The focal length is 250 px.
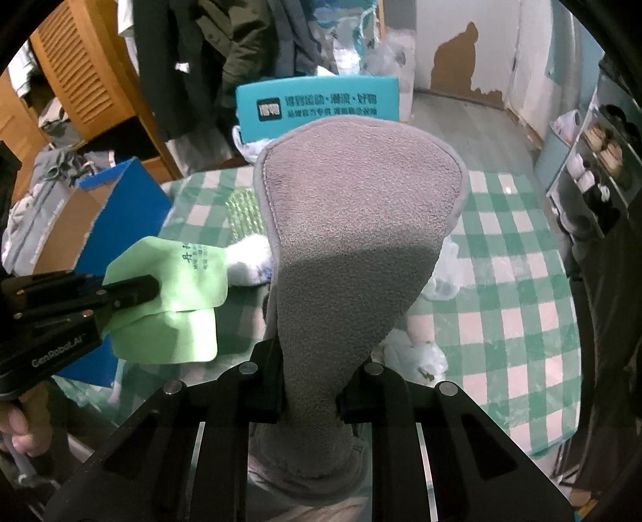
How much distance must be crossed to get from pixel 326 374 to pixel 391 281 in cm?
3.8

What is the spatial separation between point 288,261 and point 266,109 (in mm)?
477

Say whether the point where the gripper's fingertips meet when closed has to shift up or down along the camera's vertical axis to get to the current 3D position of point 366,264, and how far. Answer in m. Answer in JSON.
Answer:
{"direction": "up", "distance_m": 0.035}

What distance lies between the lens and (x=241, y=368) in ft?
0.256

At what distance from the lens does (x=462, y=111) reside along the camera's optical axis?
1.046 metres

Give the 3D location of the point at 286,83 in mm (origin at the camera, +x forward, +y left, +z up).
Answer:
(402, 49, 351)

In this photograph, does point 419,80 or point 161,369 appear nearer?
point 161,369

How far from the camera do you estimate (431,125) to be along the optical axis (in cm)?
98.0

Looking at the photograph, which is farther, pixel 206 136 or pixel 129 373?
pixel 206 136

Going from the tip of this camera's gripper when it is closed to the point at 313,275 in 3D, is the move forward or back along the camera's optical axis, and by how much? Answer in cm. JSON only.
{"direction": "back", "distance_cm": 4.2}

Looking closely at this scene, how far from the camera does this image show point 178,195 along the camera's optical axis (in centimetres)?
35.5

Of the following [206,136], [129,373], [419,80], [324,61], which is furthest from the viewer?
[419,80]

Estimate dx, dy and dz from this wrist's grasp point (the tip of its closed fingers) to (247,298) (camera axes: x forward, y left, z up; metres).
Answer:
(0.141, 0.073, -0.007)

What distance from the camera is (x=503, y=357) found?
0.191 metres

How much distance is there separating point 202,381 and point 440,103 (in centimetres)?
162.5

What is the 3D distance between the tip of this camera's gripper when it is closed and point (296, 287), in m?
0.049

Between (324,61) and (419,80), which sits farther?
(419,80)

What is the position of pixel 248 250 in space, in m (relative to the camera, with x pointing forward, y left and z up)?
(0.253, 0.065, 0.009)

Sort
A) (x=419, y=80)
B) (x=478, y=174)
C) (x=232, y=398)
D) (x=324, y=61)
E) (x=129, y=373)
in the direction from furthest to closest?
(x=419, y=80), (x=324, y=61), (x=478, y=174), (x=129, y=373), (x=232, y=398)

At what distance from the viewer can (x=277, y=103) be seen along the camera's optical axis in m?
0.432

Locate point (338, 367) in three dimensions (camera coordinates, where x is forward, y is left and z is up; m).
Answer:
(0.077, -0.009, -0.036)

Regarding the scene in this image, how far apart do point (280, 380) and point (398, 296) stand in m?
0.050

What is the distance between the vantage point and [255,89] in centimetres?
41.3

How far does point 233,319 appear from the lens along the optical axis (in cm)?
25.9

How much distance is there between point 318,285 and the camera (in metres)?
0.086

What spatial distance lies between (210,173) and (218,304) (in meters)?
0.266

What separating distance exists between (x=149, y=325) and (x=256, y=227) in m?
0.182
